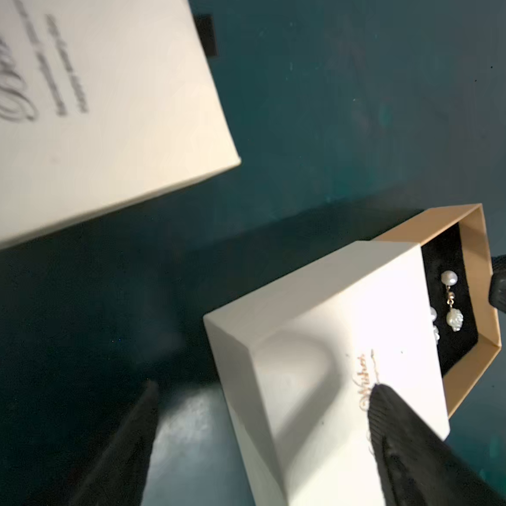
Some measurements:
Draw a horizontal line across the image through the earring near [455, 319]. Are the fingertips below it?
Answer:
Yes
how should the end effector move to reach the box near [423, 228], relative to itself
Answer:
0.083 m to the right, 0.022 m up, 0.077 m forward
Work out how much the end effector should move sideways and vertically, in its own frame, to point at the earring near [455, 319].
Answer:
0.109 m to the right, 0.027 m down
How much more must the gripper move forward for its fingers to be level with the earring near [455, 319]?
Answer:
About 0.067 m
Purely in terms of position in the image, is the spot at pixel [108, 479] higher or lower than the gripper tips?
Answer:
Lower
